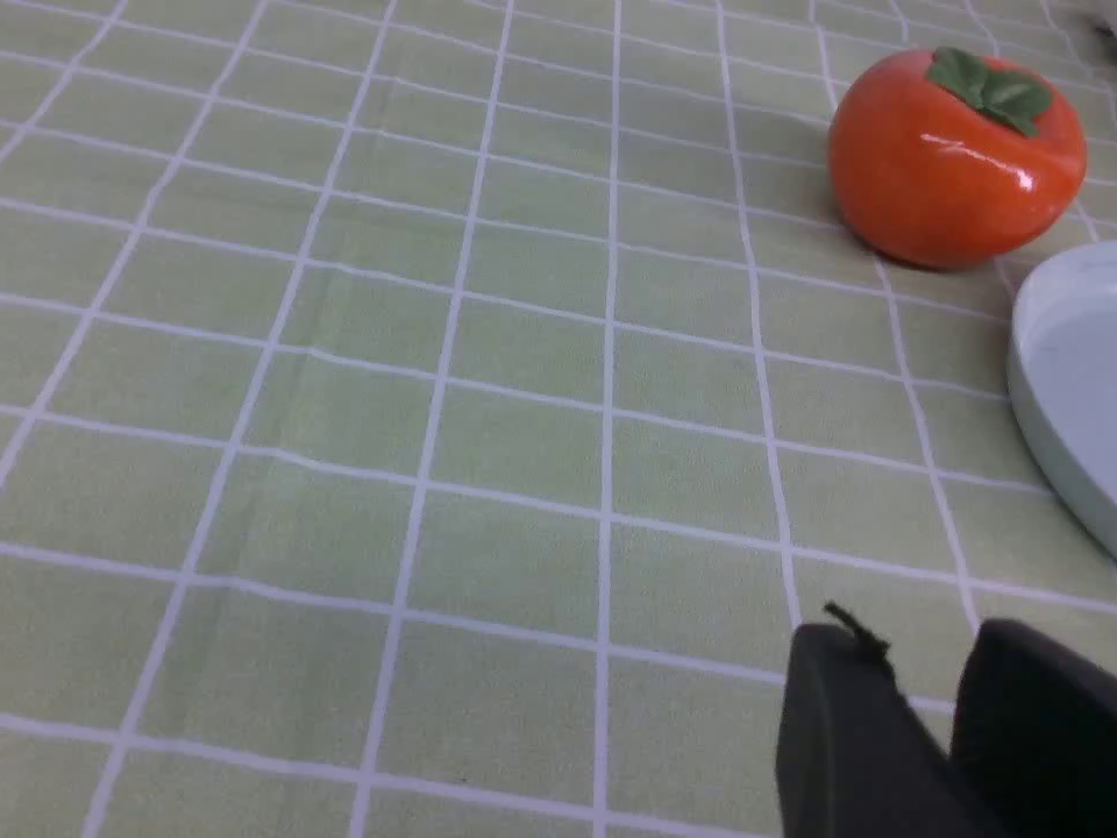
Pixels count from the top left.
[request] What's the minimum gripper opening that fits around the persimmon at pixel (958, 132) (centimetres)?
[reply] Approximately 7.5 centimetres.
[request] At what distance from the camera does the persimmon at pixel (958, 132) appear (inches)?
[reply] Estimated at 12.3 inches.
